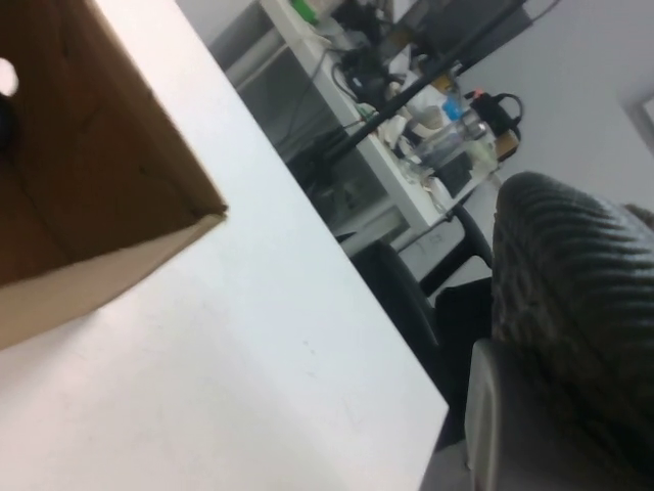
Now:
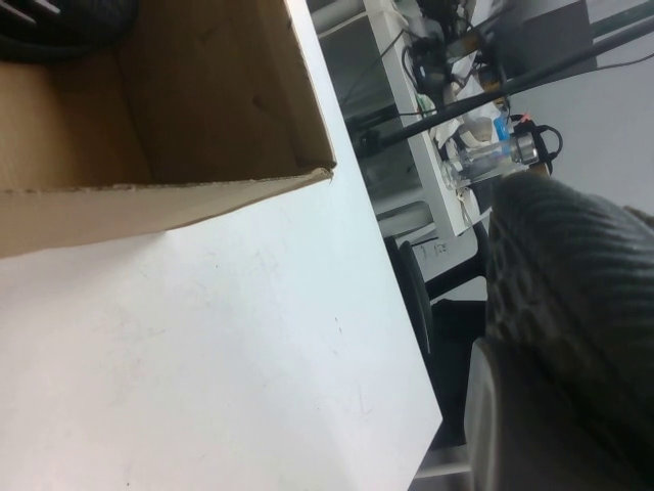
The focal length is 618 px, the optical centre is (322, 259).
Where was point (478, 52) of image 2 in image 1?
[413, 46]
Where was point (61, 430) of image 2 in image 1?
out of view
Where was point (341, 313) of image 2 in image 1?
[311, 335]
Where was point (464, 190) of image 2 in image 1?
[429, 180]
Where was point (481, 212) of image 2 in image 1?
[453, 196]
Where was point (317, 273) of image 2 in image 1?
[275, 305]
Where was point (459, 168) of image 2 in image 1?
[417, 161]
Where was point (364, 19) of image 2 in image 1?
[287, 51]
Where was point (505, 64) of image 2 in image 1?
[442, 49]
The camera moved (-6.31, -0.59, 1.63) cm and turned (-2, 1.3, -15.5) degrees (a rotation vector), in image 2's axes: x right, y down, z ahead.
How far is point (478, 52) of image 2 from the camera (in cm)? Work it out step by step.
Match in image 1: (413, 46)
Lens distortion: small
Corrected for the turn = (413, 46) rotated by (2, -1.3, 15.5) degrees = (457, 53)
Disparity in x = 457 - 478 = -21 px
Pixels from centre = 457 - 322 = 135 px
Depth = (focal length * move right - pixels from centre * move ahead) / disparity = (618 * (-6.31) - 135 * 1.63) / (-21) = (-3899.58 - 220.05) / (-21) = -4119.63 / (-21) = 196.2 cm
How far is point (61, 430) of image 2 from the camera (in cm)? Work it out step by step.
Match in image 1: out of view, so can't triangulate
Depth ~ 29.9 cm
